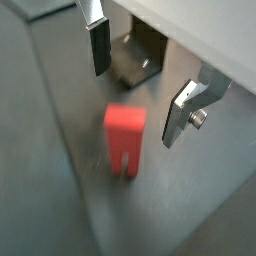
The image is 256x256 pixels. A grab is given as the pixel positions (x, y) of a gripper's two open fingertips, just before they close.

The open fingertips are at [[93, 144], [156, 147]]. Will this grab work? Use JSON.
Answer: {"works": true}

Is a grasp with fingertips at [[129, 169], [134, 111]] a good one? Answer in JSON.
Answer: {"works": true}

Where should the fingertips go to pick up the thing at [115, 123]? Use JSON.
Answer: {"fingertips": [[91, 145], [156, 128]]}

